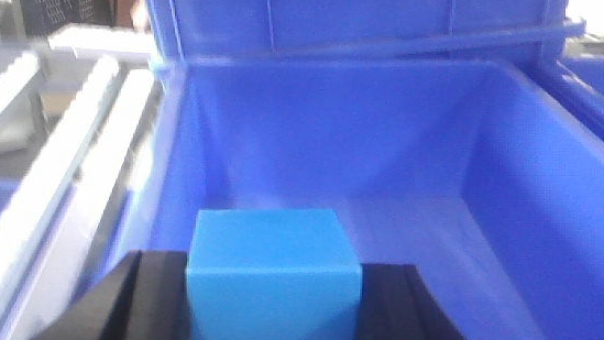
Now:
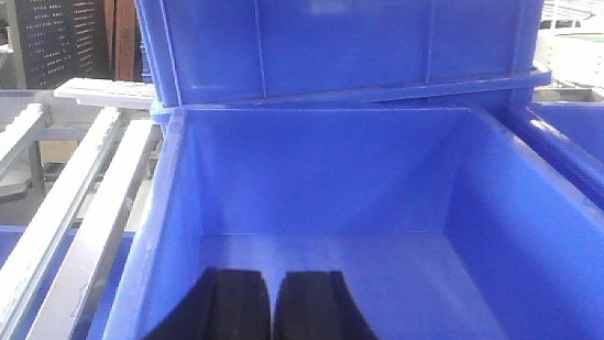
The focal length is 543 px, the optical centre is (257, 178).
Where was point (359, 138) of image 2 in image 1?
[374, 94]
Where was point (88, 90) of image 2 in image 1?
[86, 43]
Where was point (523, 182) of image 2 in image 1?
[553, 144]
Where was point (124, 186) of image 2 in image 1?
[127, 140]
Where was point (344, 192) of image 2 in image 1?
[357, 152]
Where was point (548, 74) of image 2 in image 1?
[581, 25]
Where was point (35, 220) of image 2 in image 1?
[30, 179]
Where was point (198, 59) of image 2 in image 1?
[201, 8]
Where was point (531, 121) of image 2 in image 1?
[563, 76]
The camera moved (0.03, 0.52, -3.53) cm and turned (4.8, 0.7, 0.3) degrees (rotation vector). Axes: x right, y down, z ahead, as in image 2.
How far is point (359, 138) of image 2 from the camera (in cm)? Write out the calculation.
Same point in image 1: (374, 94)
Lens distortion: small
Without the rotation = (374, 94) rotated by (-4.8, -0.7, -0.3) degrees = (366, 140)
Disparity in x = 366 - 359 = 7 px, too small to triangulate
Depth by eye: about 62.2 cm
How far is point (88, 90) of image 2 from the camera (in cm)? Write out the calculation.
Same point in image 1: (86, 43)
Lens distortion: small
Without the rotation = (86, 43) rotated by (-4.8, -0.7, -0.3) degrees = (81, 91)
Disparity in x = 81 - 88 = -7 px, too small to triangulate
Depth by eye: about 96.0 cm
